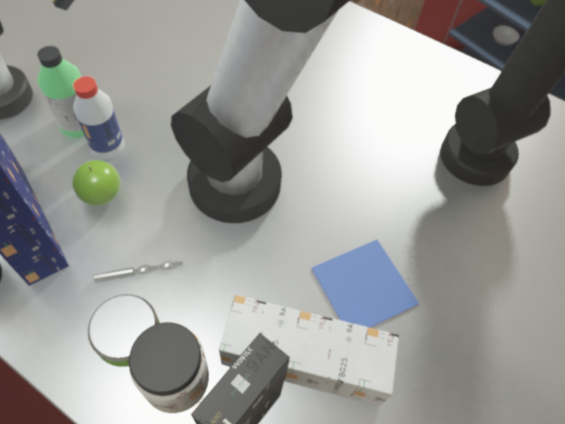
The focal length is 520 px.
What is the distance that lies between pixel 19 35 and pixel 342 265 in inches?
28.10

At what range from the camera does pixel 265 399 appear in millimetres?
519

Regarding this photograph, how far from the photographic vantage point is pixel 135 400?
2.018 ft

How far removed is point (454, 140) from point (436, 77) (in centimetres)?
17.3

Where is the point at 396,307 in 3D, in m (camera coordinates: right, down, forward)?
(0.151, 0.126, 0.692)

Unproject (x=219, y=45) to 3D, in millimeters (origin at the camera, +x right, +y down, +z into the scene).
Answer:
(-114, -302, 937)

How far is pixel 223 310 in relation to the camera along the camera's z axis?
0.680m

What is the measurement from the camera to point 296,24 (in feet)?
1.252

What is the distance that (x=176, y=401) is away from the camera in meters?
0.552

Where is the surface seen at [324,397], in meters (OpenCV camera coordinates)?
(0.050, 0.224, 0.631)

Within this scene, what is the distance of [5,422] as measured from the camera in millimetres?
1400

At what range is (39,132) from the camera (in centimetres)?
81.4

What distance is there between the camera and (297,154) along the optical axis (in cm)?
81.9

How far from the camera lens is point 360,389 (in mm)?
587

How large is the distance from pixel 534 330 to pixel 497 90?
31.9 cm

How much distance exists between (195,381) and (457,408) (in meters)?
0.321
